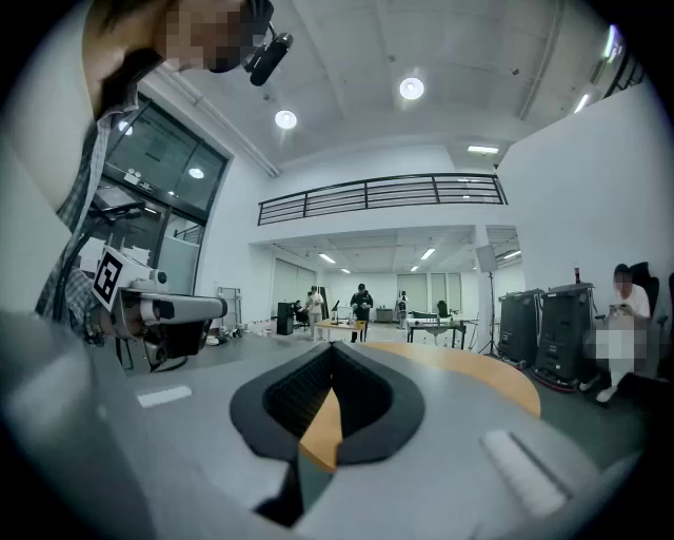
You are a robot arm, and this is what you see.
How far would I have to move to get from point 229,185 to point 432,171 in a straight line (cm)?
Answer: about 436.0 centimeters
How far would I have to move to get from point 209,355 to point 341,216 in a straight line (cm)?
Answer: about 318.2 centimeters
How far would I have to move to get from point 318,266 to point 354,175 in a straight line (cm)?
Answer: about 362.0 centimeters
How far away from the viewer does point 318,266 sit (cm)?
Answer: about 601.5 centimeters
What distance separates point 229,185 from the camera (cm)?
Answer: about 293.7 centimeters
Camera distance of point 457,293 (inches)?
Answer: about 193.6 inches
